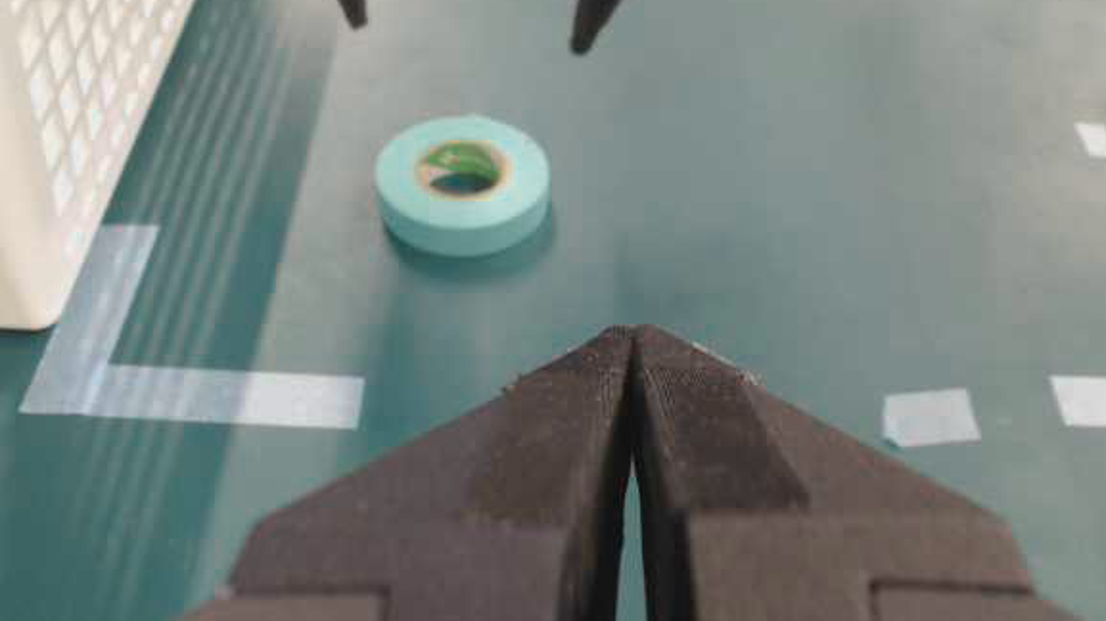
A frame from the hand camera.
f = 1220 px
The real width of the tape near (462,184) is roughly 52 mm.
